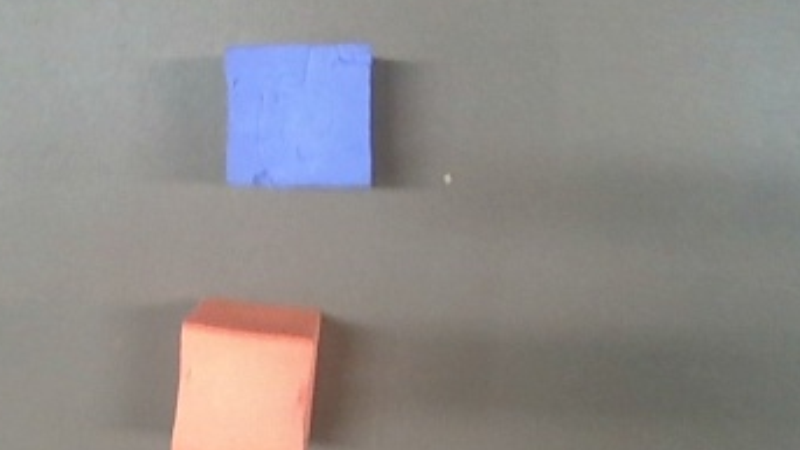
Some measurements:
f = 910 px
How wide is the purple-blue cube located at [297, 96] from the gripper's point of view?
Answer: roughly 2.3 inches
How much distance separates the camera from the purple-blue cube located at [297, 96]?
Answer: roughly 14.8 inches
please estimate depth for the small matte orange foam-like cube located at [246, 383]
Answer: roughly 15.5 inches
